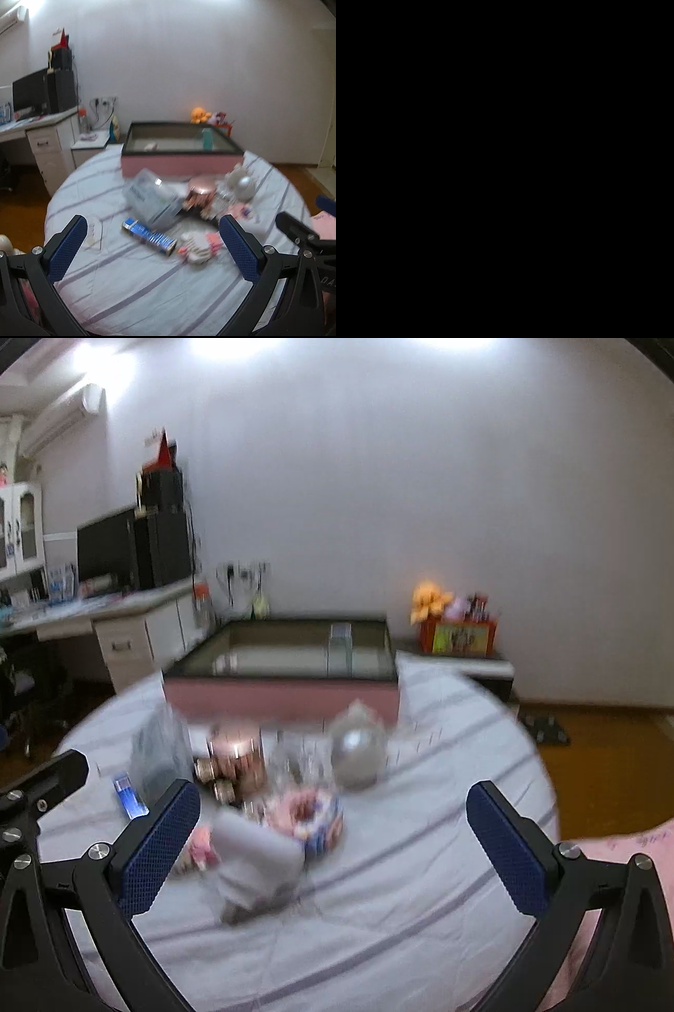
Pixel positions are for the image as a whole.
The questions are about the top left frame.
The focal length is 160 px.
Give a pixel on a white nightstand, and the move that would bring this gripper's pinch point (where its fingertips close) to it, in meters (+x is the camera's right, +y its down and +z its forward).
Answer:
(93, 145), offset (-0.560, -0.217, 1.004)

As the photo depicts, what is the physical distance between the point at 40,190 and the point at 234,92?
85.78 inches

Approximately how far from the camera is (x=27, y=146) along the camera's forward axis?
1381 millimetres

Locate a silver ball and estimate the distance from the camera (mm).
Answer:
(246, 185), 260 mm

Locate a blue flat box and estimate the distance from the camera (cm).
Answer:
[149, 236], 18.5 cm

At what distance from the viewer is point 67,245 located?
0.069m

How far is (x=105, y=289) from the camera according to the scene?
124mm

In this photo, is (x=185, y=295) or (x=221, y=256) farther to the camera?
(x=221, y=256)

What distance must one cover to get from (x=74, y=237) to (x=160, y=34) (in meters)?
1.548

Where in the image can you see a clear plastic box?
[150, 199]

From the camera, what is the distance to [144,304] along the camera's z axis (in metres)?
0.116

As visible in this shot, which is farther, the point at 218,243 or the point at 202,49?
the point at 202,49

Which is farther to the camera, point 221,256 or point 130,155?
point 130,155

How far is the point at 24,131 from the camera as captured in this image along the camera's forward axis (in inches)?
31.52

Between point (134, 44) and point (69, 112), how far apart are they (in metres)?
0.812

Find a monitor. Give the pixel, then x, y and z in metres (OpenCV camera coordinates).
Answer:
(30, 96), at (-1.278, -0.703, 0.963)

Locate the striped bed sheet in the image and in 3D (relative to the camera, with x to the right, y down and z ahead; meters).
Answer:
(129, 284), at (-0.038, 0.127, 0.135)

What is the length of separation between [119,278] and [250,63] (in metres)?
1.854

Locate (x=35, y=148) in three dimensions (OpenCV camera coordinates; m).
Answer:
(-0.979, -0.153, 0.880)

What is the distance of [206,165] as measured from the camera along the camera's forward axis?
1.095ft

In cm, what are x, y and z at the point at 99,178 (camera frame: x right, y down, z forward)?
(-14.1, 2.1, 30.7)

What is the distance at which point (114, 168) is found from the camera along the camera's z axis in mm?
343

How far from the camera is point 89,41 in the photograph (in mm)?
959
